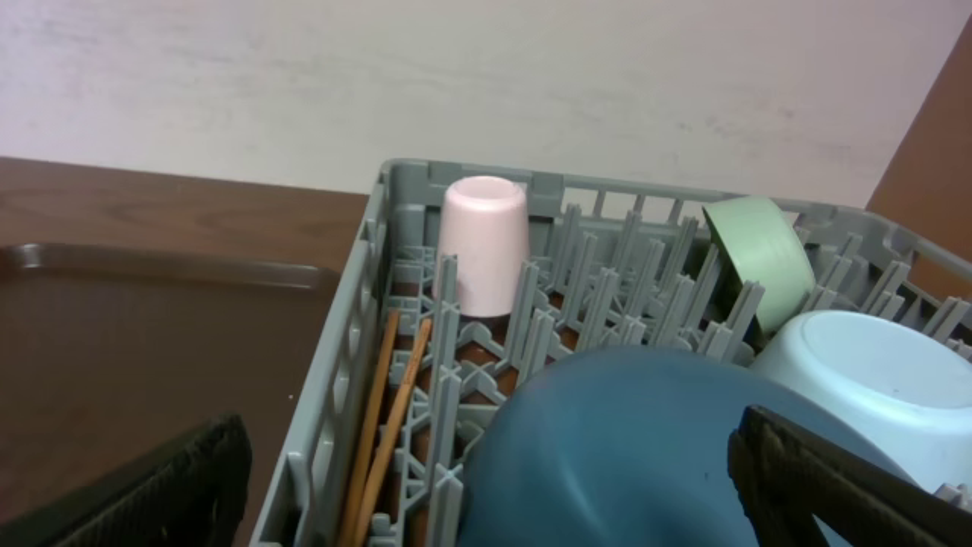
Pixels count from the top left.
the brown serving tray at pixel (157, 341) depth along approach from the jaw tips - 21.7 centimetres
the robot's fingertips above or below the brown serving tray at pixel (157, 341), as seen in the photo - below
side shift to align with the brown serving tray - 22.8 centimetres left
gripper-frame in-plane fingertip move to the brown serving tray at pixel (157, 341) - 22.8 centimetres left, 11.5 centimetres down
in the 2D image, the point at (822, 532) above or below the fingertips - below
